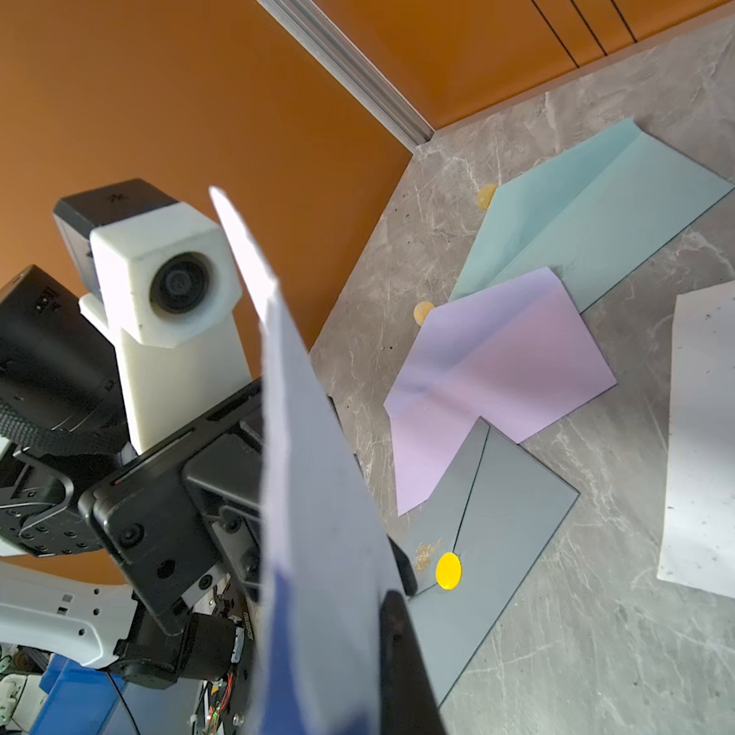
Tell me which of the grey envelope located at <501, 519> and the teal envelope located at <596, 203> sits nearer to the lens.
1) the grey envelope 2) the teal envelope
1
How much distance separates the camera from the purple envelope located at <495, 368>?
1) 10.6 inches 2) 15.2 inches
2
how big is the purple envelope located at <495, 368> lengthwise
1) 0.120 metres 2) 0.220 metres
2
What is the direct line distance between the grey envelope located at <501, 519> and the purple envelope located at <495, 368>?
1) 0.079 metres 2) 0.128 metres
2
